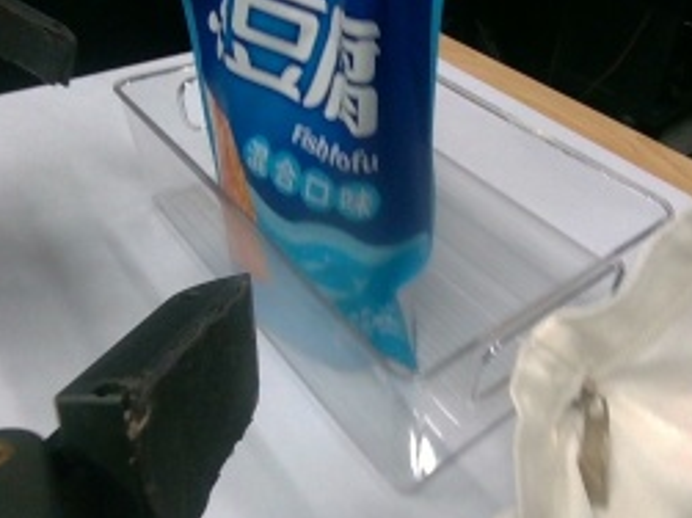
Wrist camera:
Question: Camera-to-spot at <569, 53> range?
Answer: roughly 165.0 cm

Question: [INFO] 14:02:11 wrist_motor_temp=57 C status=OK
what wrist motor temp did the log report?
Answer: The log reported a wrist motor temp of 57 C.

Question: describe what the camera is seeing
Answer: A blue snack packet stands in a clear plastic bin on a white surface, with dark gripper jaws on the left and off-white fabric at the lower right.

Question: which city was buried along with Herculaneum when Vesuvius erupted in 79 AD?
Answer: Pompeii was buried in that eruption.

Question: delta depth the bag at <657, 420> vs the spot at <20, 433>?
Answer: roughly 9.8 cm

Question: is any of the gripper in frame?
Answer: Yes, on the left side.

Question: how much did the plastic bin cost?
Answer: I can't tell its price from the photo.

Question: Camera-to-spot at <472, 59> range?
Answer: roughly 59.1 cm

Question: Which has the larger distance to the camera, the spot at <544, 403> or the spot at <213, 265>?
Answer: the spot at <213, 265>

